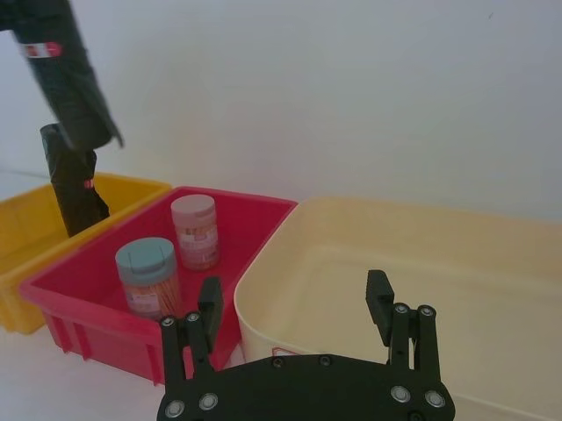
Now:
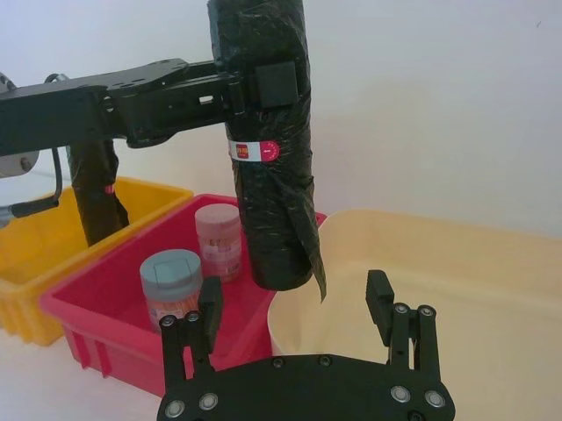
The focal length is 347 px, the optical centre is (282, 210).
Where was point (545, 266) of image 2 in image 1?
[501, 245]
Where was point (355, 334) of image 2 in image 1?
[324, 313]
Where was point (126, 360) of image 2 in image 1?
[104, 341]
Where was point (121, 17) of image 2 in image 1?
[95, 13]
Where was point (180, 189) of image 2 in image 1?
[158, 183]
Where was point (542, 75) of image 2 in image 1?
[495, 67]
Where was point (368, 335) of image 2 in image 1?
[336, 314]
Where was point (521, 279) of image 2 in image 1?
[479, 258]
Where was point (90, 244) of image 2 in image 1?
[70, 235]
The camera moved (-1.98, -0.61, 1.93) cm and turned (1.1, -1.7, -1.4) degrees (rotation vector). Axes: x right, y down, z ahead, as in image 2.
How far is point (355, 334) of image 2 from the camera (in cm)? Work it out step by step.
Match in image 1: (324, 313)
Lens distortion: small
Without the rotation = (324, 313) rotated by (-1.1, 1.7, 1.4) degrees = (332, 322)
Disparity in x = 332 - 355 = -23 px
Pixels from centre = 332 - 282 = 50 px
Depth = (focal length * move right - pixels from centre * move ahead) / disparity = (347 * (-1.98) - 50 * 1.93) / (-23) = (-687.06 - 96.5) / (-23) = -783.56 / (-23) = 34.1 cm
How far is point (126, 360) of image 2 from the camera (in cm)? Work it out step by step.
Match in image 1: (104, 341)
Lens distortion: small
Without the rotation = (104, 341) rotated by (-1.1, 1.7, 1.4) degrees = (112, 342)
Disparity in y = 342 - 360 = -18 px
Pixels from centre = 342 - 210 = 132 px
Depth = (focal length * move down - pixels from centre * move ahead) / disparity = (347 * (-0.61) - 132 * 1.93) / (-18) = (-211.67 - 254.76) / (-18) = -466.43 / (-18) = 25.9 cm
